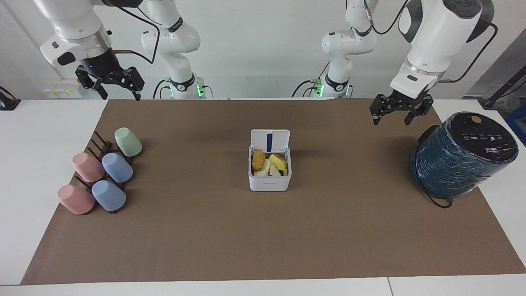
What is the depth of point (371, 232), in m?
0.868
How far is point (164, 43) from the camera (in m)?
1.088
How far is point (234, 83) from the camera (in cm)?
195.9
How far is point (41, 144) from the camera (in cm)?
105.2
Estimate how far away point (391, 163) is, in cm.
103.5
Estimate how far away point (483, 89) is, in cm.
244.1
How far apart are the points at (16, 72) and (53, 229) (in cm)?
159.4
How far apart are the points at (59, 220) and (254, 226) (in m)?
0.672
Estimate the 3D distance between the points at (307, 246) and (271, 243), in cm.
12.1
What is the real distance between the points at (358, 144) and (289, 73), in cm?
102.2
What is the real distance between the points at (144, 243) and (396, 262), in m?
0.828
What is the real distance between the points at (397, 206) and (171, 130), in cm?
96.6
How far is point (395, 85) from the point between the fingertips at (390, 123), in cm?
20.7
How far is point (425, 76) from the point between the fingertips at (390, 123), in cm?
20.9
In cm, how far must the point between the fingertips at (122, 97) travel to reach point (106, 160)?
28.7
